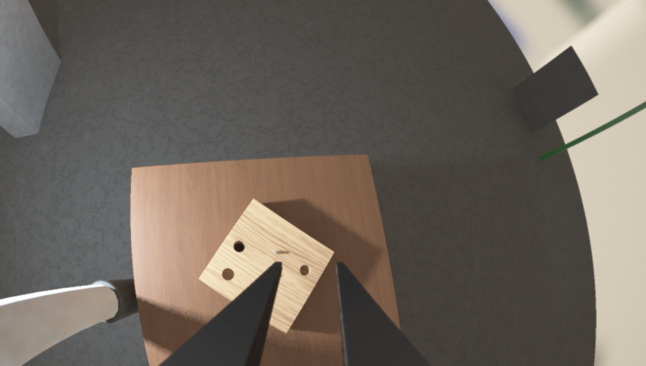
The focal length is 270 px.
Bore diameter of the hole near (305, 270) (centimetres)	2.1
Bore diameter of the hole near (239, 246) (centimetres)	2.2
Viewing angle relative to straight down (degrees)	25
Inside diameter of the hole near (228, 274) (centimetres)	2.3
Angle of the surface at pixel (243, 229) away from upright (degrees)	90
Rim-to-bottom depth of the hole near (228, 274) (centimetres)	1.6
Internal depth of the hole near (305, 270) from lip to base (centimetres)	2.1
